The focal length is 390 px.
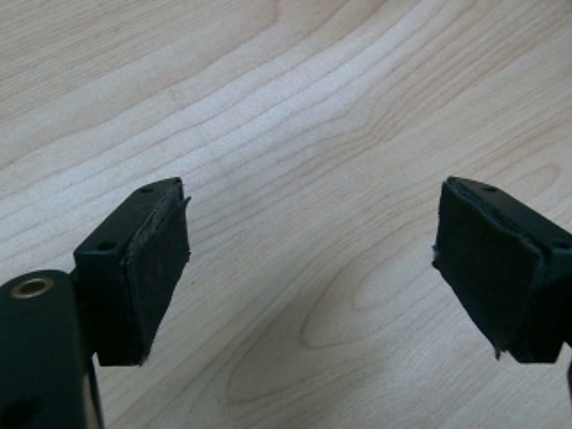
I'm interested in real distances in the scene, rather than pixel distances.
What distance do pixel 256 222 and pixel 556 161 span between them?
12.6 centimetres

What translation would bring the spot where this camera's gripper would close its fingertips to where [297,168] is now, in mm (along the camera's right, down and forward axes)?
(0, -13, 42)

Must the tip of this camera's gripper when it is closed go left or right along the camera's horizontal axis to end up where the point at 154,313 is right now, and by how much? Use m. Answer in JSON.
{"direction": "left", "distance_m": 0.033}

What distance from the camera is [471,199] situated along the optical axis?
9.2cm

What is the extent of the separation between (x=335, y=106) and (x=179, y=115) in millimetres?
63

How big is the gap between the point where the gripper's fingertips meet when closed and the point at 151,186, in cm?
4.0

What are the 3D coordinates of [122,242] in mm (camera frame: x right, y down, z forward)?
(-31, 5, 72)

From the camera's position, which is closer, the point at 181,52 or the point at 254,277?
the point at 254,277

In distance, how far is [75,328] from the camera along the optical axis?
61 mm

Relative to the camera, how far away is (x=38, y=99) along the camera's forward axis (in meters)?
0.151

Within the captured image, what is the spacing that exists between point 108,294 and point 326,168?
0.321ft

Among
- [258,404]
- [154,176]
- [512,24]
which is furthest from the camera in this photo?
[512,24]

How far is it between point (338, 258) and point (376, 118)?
0.061 metres

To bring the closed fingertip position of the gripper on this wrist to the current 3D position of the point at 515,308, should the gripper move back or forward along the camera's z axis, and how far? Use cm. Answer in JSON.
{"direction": "back", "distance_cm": 3.2}

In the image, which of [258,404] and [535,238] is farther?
[258,404]

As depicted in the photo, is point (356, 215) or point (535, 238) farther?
point (356, 215)

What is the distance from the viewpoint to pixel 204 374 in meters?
0.125

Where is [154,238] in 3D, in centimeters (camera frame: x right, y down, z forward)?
(-2.8, 0.5, 8.4)

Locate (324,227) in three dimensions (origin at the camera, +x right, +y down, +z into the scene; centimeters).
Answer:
(1.4, 0.5, 14.3)

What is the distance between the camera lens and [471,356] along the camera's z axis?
133 millimetres

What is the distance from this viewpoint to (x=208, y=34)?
16.6cm

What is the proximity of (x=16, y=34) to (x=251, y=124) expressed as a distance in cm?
10.5

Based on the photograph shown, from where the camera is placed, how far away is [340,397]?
0.126 m

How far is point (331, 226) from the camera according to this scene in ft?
0.471

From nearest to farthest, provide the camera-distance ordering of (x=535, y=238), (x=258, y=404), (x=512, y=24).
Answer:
(x=535, y=238) → (x=258, y=404) → (x=512, y=24)

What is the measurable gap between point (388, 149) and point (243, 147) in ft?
0.188

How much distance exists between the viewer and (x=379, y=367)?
0.130 m
